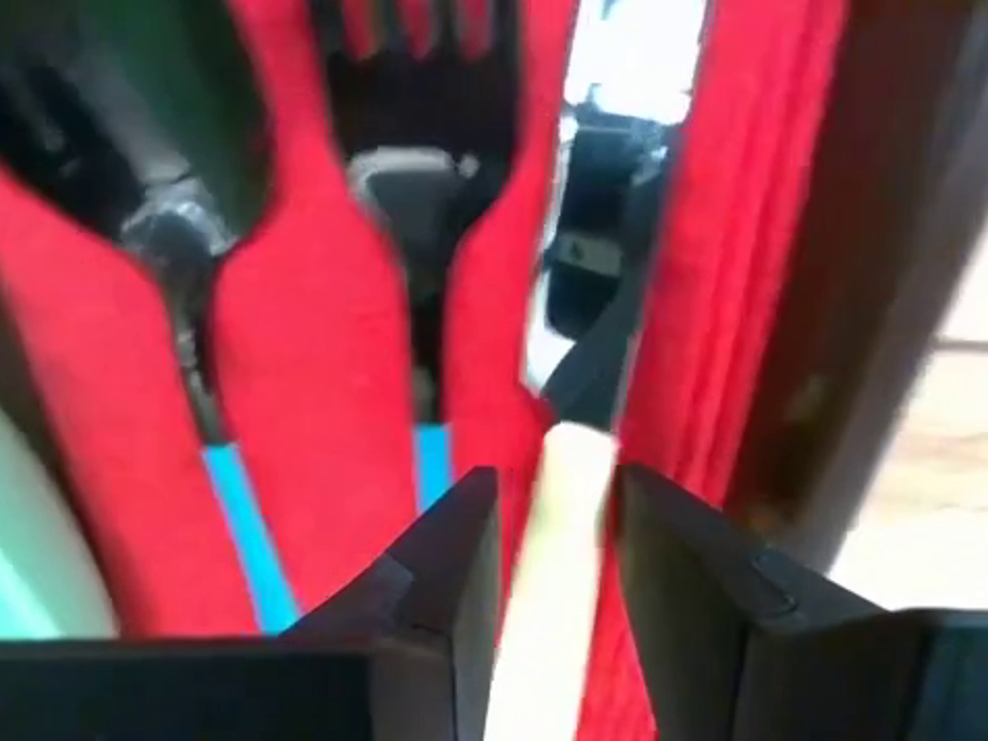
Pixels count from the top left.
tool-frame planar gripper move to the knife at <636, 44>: right: 1 cm, up: 6 cm
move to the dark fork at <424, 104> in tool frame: left: 2 cm, up: 6 cm, back: 1 cm
